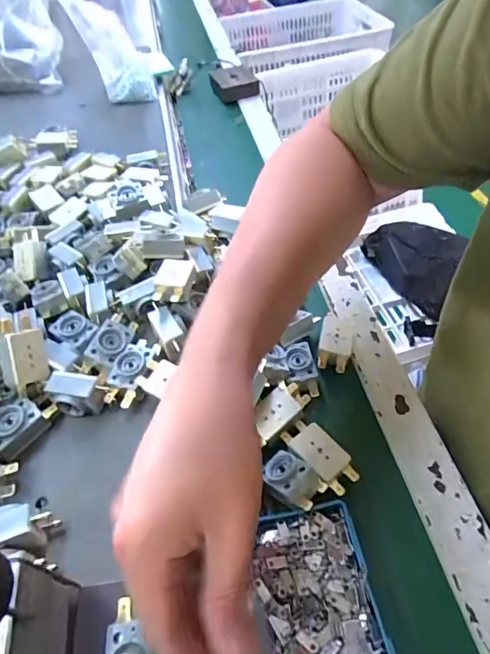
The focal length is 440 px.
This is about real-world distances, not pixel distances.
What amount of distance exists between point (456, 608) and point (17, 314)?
0.382 meters

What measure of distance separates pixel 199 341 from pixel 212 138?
485 millimetres

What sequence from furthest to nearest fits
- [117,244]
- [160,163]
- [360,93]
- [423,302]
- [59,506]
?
1. [423,302]
2. [160,163]
3. [117,244]
4. [59,506]
5. [360,93]

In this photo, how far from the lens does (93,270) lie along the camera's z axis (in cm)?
41.6

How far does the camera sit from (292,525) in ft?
0.969

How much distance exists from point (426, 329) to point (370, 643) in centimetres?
46.7

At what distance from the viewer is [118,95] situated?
64.2 cm

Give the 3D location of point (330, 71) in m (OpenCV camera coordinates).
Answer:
(0.242, -0.722, 1.198)

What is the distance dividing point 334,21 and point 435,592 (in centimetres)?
187.5

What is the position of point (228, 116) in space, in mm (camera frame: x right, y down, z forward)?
(-25, -327, 665)

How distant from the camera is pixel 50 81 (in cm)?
67.5

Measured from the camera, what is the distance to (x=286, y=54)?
1216 mm

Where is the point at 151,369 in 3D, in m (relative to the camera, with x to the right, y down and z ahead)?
(-0.072, 0.032, 0.342)

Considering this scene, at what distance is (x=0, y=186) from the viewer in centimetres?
51.0

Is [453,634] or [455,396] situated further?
[455,396]

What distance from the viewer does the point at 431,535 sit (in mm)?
301

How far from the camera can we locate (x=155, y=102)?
0.667 meters

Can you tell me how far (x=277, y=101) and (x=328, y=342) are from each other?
1.002 metres

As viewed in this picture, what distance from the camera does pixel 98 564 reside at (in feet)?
0.935

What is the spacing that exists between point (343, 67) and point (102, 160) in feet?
3.262

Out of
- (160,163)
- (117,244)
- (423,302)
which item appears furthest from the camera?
(423,302)

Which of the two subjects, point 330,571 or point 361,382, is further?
point 361,382

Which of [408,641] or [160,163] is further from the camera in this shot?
[160,163]
